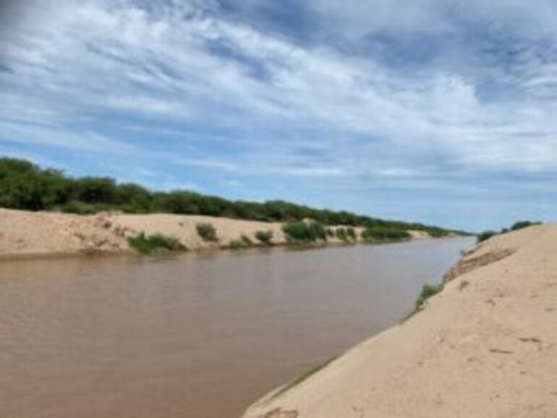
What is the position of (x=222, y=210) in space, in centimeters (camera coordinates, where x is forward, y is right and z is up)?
(6488, -469, -9)

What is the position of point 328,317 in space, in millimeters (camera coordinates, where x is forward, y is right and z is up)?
(16969, 1101, -2385)

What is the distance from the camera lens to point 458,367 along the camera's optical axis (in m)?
6.26

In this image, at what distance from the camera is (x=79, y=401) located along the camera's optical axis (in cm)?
923

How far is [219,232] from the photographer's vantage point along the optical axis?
157 ft

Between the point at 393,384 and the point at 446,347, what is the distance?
2.60 ft

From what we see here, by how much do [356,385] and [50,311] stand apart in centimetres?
1138

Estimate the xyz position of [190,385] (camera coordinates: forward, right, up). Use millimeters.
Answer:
(10031, -1138, -2290)

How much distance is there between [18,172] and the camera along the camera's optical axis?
159 feet

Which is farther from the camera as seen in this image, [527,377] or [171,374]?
[171,374]

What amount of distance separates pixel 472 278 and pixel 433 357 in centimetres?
485

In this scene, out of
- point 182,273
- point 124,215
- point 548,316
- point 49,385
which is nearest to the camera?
point 548,316

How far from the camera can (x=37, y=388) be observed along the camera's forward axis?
983 centimetres

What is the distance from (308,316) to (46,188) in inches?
1260

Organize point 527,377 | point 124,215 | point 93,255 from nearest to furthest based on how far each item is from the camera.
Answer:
1. point 527,377
2. point 93,255
3. point 124,215

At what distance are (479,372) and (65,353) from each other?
786cm

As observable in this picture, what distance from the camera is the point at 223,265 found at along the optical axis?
31.9 metres

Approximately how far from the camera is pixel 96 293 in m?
20.0

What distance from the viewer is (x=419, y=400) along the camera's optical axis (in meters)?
5.82

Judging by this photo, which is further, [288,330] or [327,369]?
[288,330]

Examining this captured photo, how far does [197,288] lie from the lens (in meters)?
22.3

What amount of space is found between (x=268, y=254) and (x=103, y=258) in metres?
11.2

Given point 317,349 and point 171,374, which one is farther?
point 317,349
